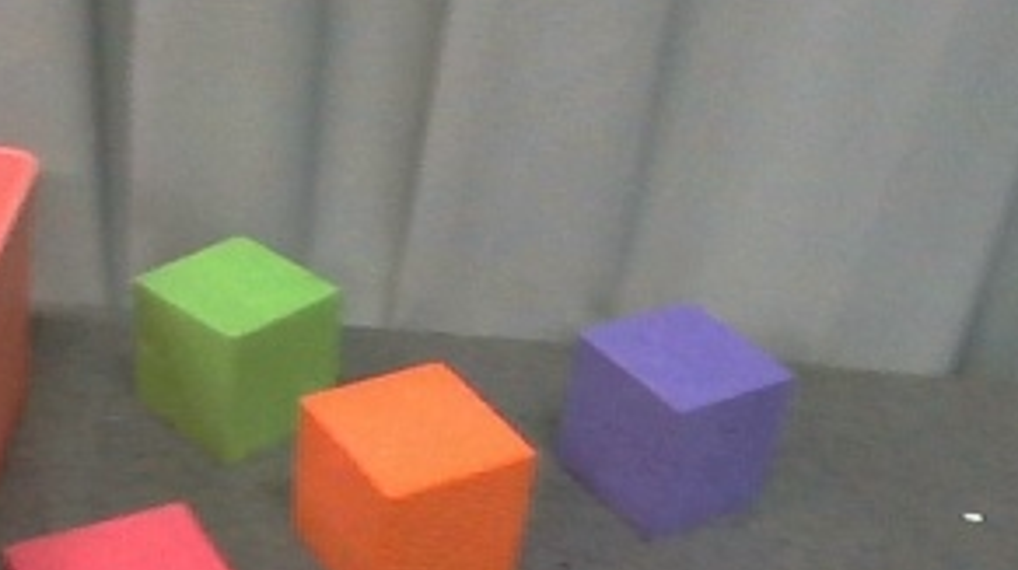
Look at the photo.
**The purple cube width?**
8.2 centimeters

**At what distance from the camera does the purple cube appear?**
50.9 centimeters

